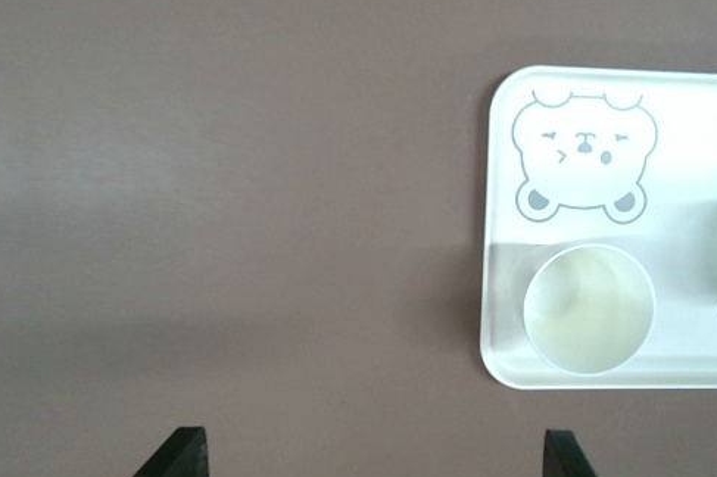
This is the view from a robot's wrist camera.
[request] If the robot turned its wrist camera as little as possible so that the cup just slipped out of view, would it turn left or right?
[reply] Left.
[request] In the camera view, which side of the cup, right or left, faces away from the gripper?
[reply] Right.
